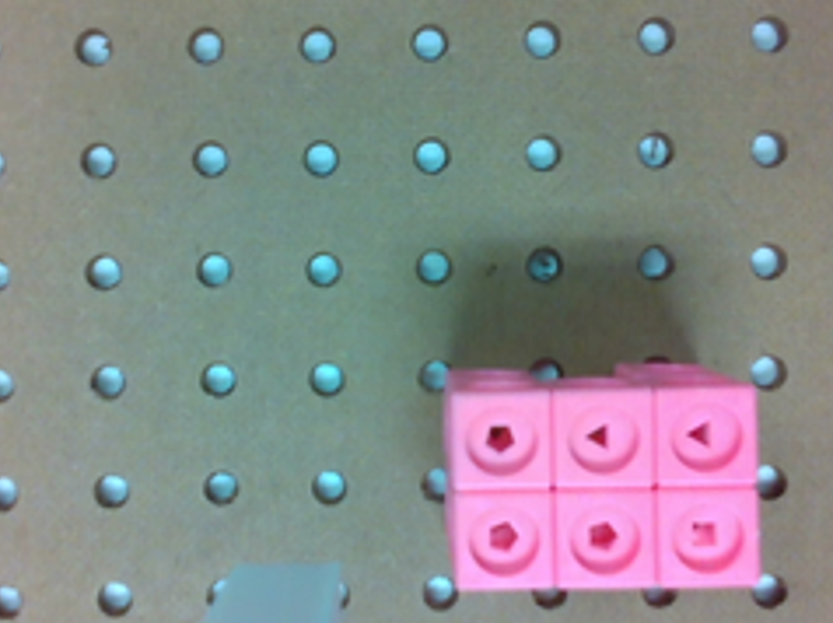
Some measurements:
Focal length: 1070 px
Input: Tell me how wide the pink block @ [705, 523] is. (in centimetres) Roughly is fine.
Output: 2 centimetres.
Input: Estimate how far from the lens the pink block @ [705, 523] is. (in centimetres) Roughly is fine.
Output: 21 centimetres.
